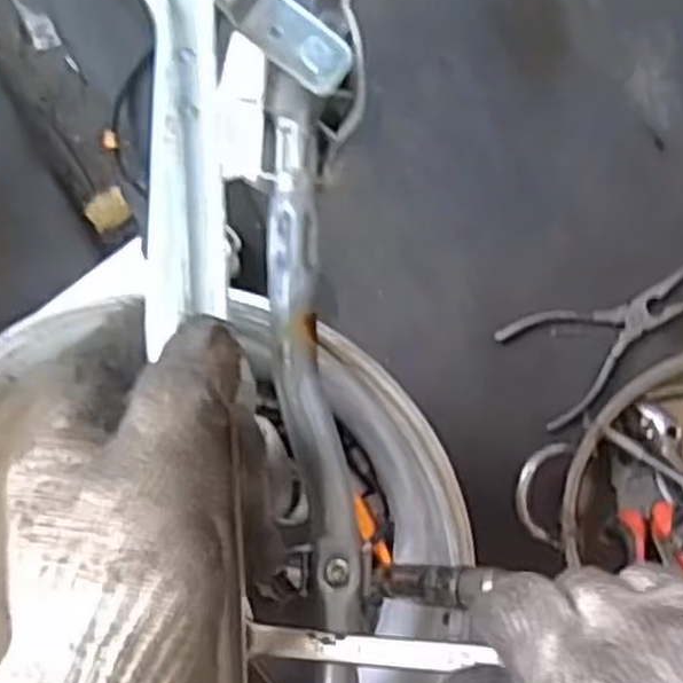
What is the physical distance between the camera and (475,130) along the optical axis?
2.270 feet

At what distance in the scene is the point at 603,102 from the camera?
2.237 ft

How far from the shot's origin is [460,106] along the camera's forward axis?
0.694 metres

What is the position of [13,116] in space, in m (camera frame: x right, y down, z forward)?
(-0.223, -0.147, 0.659)

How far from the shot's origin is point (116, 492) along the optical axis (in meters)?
0.255

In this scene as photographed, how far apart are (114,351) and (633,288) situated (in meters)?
0.440

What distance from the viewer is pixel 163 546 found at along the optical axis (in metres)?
0.253

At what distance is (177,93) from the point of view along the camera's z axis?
1.087ft

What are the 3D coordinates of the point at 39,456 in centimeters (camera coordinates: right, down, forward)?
(-9.5, 3.7, 28.5)

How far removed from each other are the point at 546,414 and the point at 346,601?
347mm

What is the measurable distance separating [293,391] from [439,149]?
1.226ft

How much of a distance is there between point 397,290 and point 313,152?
296mm

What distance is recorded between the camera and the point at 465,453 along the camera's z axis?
664mm

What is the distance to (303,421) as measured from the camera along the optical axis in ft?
1.186

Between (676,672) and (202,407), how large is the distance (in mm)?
156

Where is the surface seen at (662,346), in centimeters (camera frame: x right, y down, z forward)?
(22.6, 0.7, 65.9)

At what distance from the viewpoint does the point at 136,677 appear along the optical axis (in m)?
0.245
